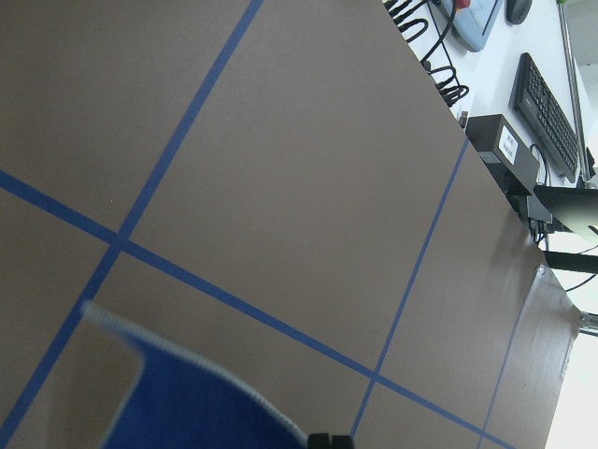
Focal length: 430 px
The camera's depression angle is 48°.
